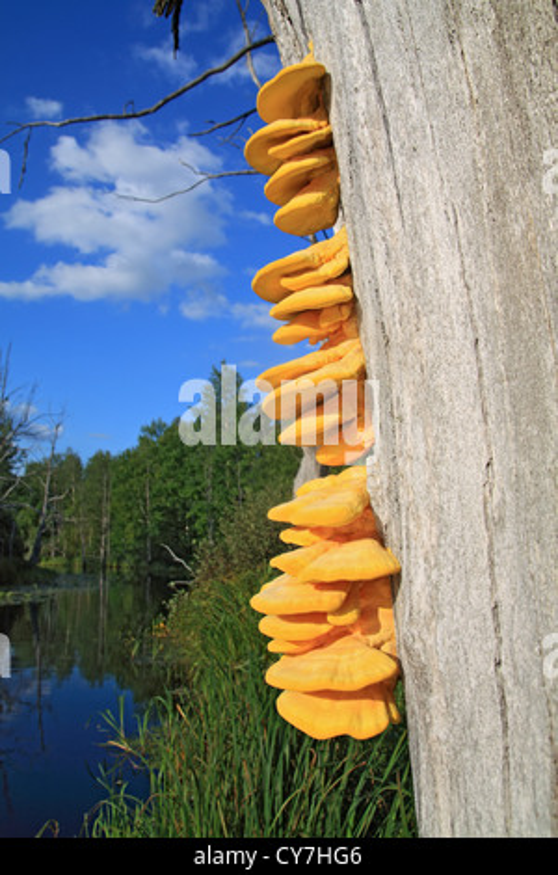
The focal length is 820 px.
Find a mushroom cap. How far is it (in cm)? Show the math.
Pixel: (333, 667)
Endpoints: (266, 674), (395, 659)
Apparent span = √((395 - 266)² + (674 - 659)²) = 130 px
True span ≈ 11.6 cm
Distance from the camera = focal length × true span / apparent span = 820 × 11.6 / 130 = 73.2 cm
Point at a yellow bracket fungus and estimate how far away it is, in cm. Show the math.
Pixel: (341, 430)
Endpoints: (296, 67), (341, 732)
Apparent span = √((341 - 296)² + (732 - 67)²) = 667 px
True span ≈ 64.2 cm
Distance from the camera = focal length × true span / apparent span = 820 × 64.2 / 667 = 78.9 cm
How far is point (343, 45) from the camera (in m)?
0.778
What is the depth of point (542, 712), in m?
0.642
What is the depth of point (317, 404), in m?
0.814
